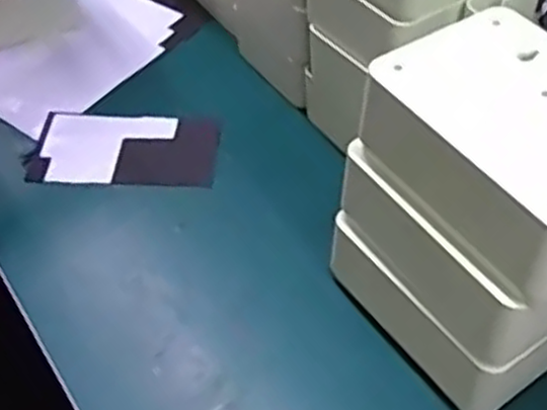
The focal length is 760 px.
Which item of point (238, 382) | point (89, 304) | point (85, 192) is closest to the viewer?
point (238, 382)

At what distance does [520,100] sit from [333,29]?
19.0 centimetres

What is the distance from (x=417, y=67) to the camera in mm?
394

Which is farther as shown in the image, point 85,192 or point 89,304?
point 85,192

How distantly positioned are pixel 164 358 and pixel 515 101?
25.5 cm

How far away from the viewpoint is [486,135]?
36.6 cm

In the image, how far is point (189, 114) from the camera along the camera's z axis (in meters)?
0.615

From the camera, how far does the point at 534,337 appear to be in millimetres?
401

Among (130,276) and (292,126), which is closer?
(130,276)

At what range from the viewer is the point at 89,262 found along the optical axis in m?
0.532

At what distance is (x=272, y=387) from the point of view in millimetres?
459

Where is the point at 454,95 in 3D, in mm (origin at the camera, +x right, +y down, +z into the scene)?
(92, -56, 385)

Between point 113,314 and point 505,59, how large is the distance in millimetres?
287

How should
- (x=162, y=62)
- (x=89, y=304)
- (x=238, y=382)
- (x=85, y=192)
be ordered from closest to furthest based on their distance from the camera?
(x=238, y=382) < (x=89, y=304) < (x=85, y=192) < (x=162, y=62)

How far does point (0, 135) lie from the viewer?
1.998ft

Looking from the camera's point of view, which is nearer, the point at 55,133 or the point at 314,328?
the point at 314,328

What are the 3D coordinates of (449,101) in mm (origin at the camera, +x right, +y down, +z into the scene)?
(89, -52, 382)

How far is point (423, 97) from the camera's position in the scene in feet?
1.253

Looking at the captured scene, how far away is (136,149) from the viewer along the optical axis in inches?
23.52

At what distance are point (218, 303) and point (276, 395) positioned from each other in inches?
2.82

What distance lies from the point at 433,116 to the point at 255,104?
0.864 ft

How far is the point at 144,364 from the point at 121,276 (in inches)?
2.85

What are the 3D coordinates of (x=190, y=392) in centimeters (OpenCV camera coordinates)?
(-4.9, 11.1, 45.8)
